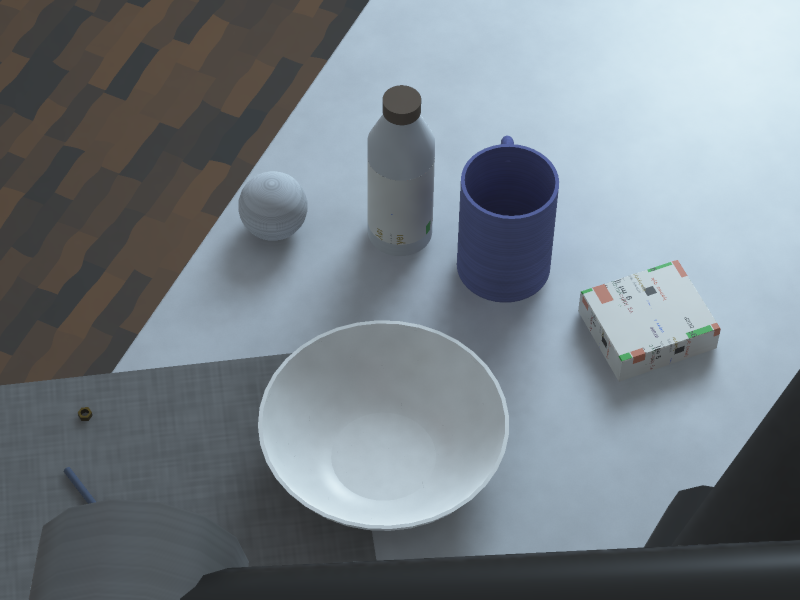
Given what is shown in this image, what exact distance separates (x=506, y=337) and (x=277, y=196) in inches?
8.52

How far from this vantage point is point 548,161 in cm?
168.2

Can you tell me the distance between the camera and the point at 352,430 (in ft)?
5.406

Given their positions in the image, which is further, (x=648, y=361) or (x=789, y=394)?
(x=648, y=361)

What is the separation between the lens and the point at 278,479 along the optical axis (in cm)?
156.4

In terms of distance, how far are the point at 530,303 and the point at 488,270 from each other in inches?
2.05

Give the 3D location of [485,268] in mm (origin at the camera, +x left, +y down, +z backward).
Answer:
(-68, -25, -1702)

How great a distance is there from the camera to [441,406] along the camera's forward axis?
1.652 meters

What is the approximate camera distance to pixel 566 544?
1.595 meters

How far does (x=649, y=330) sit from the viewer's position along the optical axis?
1681 millimetres

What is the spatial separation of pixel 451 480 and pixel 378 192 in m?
0.246

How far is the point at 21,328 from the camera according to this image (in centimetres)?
287.5

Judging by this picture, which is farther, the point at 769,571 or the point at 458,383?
the point at 458,383

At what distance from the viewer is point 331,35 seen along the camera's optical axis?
126.38 inches

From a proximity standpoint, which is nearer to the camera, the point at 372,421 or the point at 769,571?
the point at 769,571

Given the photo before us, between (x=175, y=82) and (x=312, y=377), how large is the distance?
1.572 metres

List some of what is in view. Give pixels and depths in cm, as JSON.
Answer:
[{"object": "ball", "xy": [272, 206], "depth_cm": 172.5}, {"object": "bowl", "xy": [383, 425], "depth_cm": 165.1}]

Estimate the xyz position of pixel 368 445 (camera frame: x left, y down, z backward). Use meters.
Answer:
(0.024, 0.111, -1.640)
